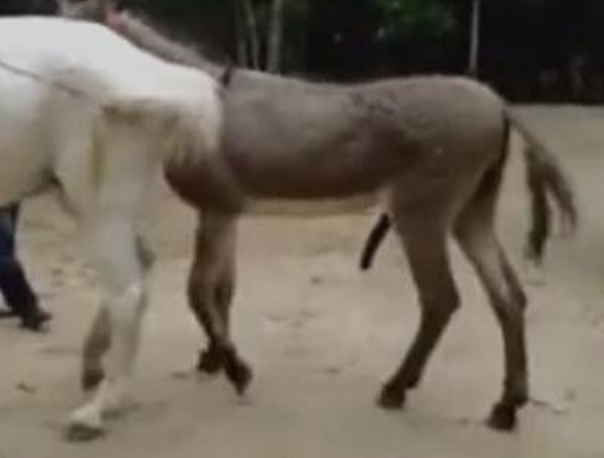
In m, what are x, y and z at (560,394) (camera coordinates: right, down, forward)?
(0.98, 0.63, 6.66)

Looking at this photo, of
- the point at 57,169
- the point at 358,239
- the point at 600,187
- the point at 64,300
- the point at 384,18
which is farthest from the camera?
the point at 384,18

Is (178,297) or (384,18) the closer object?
(178,297)

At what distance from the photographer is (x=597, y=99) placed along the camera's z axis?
27.1 metres

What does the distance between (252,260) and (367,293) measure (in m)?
1.26

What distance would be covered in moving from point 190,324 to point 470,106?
2075 mm

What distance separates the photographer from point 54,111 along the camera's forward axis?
562 centimetres

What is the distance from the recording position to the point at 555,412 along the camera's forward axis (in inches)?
251

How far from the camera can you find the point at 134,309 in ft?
19.0

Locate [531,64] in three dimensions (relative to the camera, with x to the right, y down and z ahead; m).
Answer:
(3.61, -2.58, 27.31)

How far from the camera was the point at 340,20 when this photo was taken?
93.0 feet

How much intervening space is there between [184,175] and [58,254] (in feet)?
12.7

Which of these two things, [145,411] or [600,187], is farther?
[600,187]

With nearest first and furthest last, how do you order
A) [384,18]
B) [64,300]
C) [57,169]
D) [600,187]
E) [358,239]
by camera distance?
[57,169]
[64,300]
[358,239]
[600,187]
[384,18]

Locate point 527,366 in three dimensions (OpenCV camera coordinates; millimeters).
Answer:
(842, 513, 6519)

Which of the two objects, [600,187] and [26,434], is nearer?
[26,434]

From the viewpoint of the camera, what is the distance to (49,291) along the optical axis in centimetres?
870

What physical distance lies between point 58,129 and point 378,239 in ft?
6.57

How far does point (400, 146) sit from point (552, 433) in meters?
1.14

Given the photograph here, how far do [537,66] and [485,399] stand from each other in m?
21.2

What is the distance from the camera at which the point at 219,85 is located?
6333 millimetres

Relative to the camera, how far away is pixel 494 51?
27.4 meters

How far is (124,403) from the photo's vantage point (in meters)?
6.04
